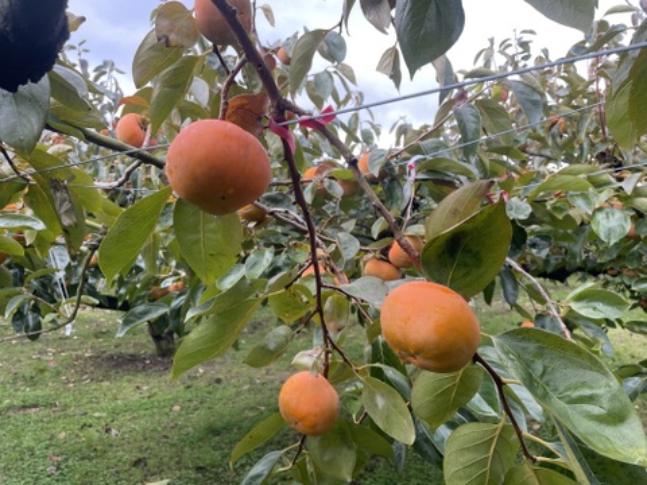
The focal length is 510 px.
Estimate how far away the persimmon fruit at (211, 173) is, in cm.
46.6
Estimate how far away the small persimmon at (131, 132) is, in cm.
135.9
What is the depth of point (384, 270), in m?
1.07
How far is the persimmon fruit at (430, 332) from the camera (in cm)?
44.6
